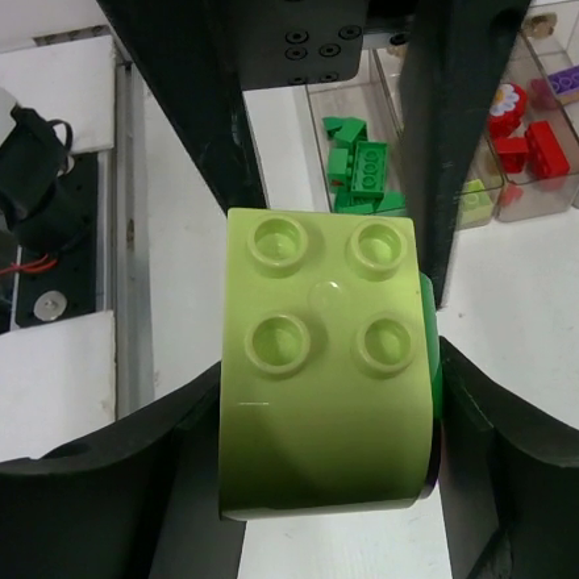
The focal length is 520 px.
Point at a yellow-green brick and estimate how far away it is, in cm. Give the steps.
Pixel: (327, 407)
Opposite edges: (326, 215), (326, 511)
Size in the image = 511 − 215 = 296 px
True size ≈ 5.9 cm
Distance from the camera = focal length × true size / size in the image = 520 × 5.9 / 296 = 10.4 cm
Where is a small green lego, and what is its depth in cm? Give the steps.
Pixel: (370, 154)
Opposite edges: (352, 167), (385, 171)
Size in the image = √((385 − 352)² + (171 − 167)²) = 33 px
True size ≈ 3.2 cm
Distance from the camera = focal length × true size / size in the image = 520 × 3.2 / 33 = 50.4 cm
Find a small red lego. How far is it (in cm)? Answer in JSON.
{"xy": [511, 148], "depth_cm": 50.4}
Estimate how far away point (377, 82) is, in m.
0.565
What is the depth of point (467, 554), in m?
0.086
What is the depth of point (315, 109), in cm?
58.5
